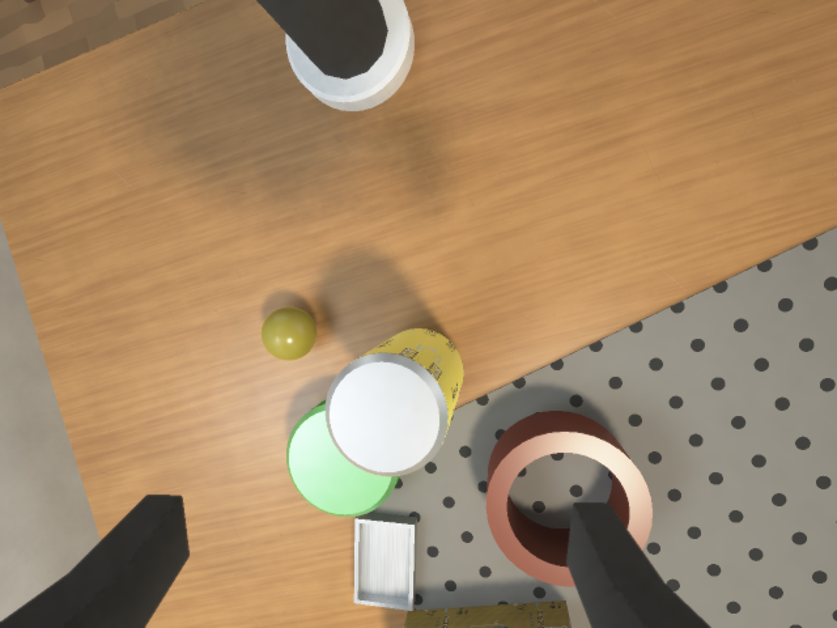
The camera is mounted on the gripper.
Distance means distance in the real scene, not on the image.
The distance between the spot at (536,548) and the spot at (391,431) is 6 inches.
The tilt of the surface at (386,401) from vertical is 90°.
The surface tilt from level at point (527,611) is 90°.
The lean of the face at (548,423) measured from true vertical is 0°.
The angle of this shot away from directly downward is 10°.
